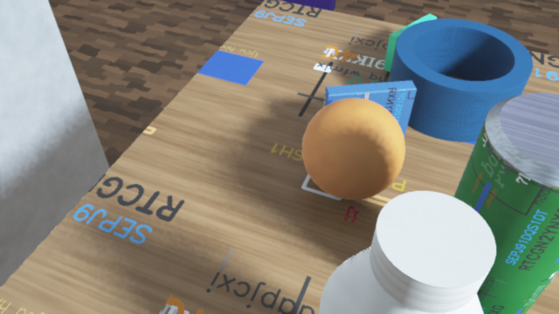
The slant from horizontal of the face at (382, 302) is 65°.
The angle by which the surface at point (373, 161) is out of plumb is 28°.
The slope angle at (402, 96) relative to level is 90°.
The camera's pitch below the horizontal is 45°.
